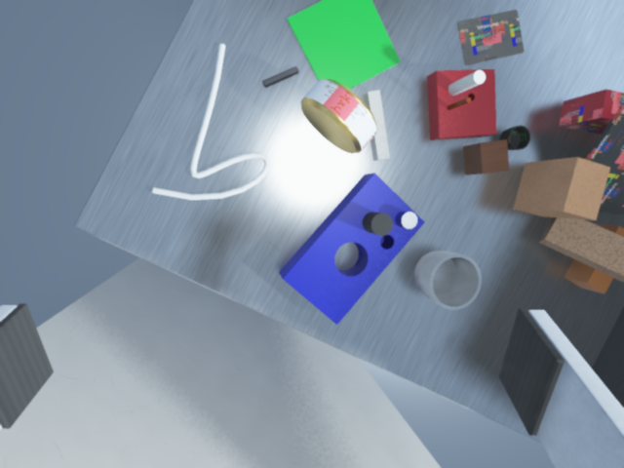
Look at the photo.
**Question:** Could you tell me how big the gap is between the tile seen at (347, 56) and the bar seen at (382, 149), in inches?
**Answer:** 0.5

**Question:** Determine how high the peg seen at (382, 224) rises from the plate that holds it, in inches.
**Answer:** 1.2

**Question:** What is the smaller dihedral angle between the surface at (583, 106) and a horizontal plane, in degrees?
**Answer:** 90

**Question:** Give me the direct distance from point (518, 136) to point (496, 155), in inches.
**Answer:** 2.7

